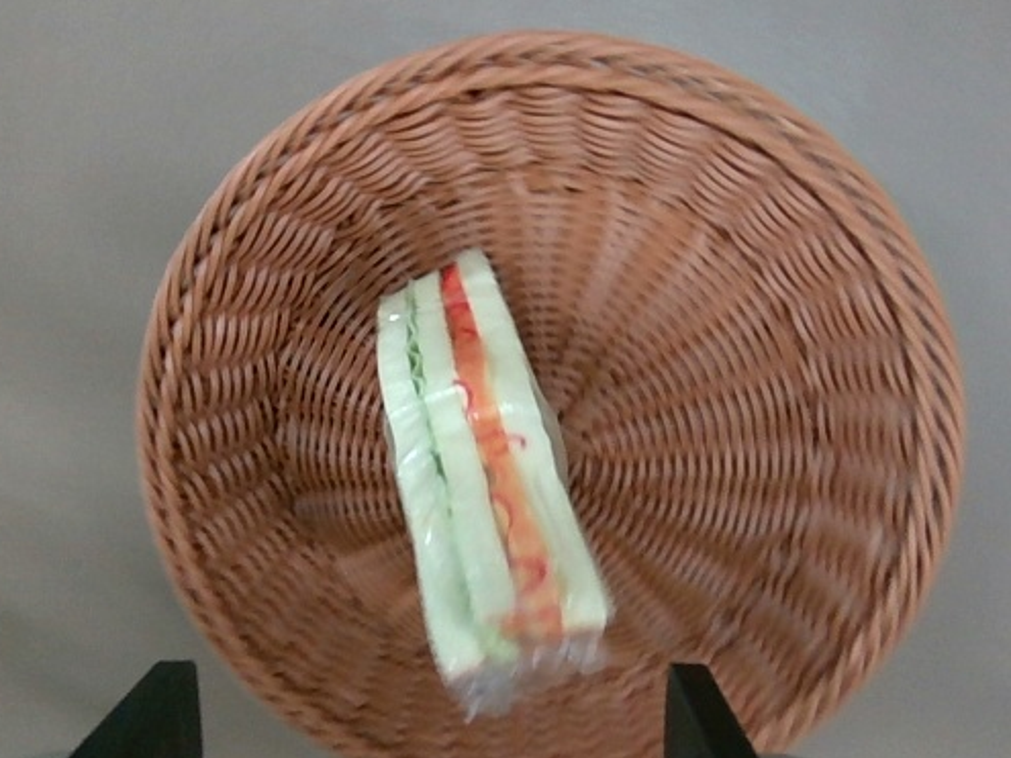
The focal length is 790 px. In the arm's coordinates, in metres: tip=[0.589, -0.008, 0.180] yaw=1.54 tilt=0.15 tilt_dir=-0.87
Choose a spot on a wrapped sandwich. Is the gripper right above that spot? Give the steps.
Wrapped sandwich: pixel (483, 485)
Where the gripper would land: (476, 554)
Gap right in the picture: about 0.001 m
Gap up in the picture: about 0.014 m
Picture right, in the arm's axes = (cos(yaw), sin(yaw)) = (cos(1.54), sin(1.54)) = (0.031, 1.000)
Picture up, in the arm's axes = (-sin(yaw), cos(yaw)) = (-1.000, 0.031)
Move = gap right * picture right + gap up * picture up = 0.001 * (0.031, 1.000) + 0.014 * (-1.000, 0.031) = (-0.014, 0.001) m
Goal = tip + move = (0.589, -0.008) + (-0.014, 0.001) = (0.575, -0.007) m
Length of the move = sqrt((-0.014)^2 + 0.001^2) = 0.014 m
Lined up (within 0.02 m)? 0.014 < 0.02, so yes
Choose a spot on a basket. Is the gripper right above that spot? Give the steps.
Basket: pixel (758, 311)
Where the gripper would land: (476, 554)
Gap right in the picture: about 0.095 m
Gap up in the picture: about 0.054 m
Picture right, in the arm's axes = (cos(yaw), sin(yaw)) = (cos(1.54), sin(1.54)) = (0.031, 1.000)
Picture up, in the arm's axes = (-sin(yaw), cos(yaw)) = (-1.000, 0.031)
Move = gap right * picture right + gap up * picture up = 0.095 * (0.031, 1.000) + 0.054 * (-1.000, 0.031) = (-0.051, 0.097) m
Goal = tip + move = (0.589, -0.008) + (-0.051, 0.097) = (0.538, 0.089) m
Length of the move = sqrt((-0.051)^2 + 0.097^2) = 0.110 m
Lined up (within 0.02 m)? 0.110 >= 0.02, so no
